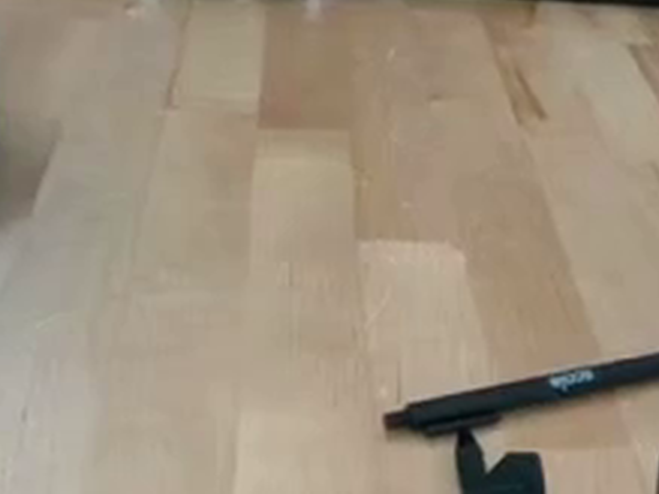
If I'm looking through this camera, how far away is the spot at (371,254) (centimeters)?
43.8
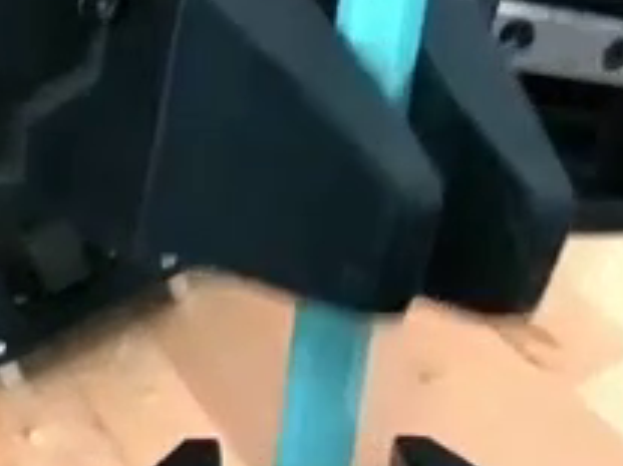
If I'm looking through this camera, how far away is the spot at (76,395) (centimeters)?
50.8
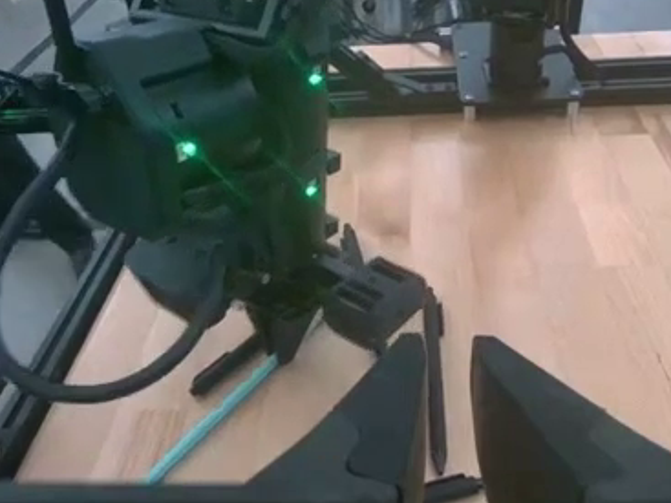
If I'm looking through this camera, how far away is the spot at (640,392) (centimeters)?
34.4
